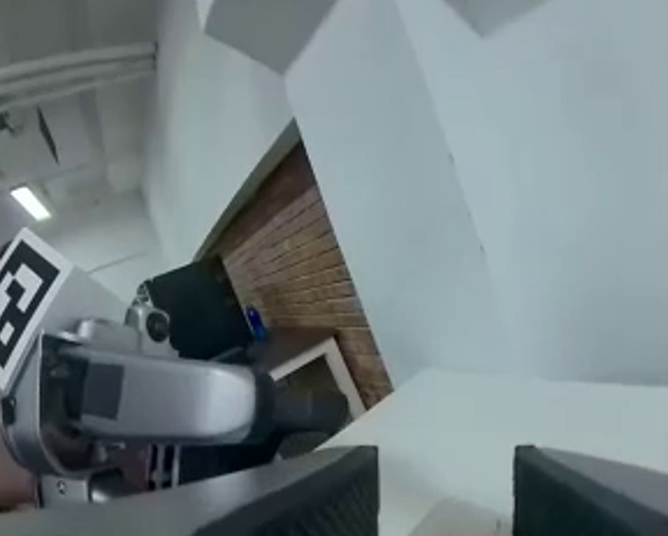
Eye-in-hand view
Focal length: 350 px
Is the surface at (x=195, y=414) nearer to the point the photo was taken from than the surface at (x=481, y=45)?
yes
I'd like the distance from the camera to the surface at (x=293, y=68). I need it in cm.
about 73.9 centimeters
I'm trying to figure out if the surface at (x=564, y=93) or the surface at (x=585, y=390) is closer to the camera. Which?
the surface at (x=585, y=390)
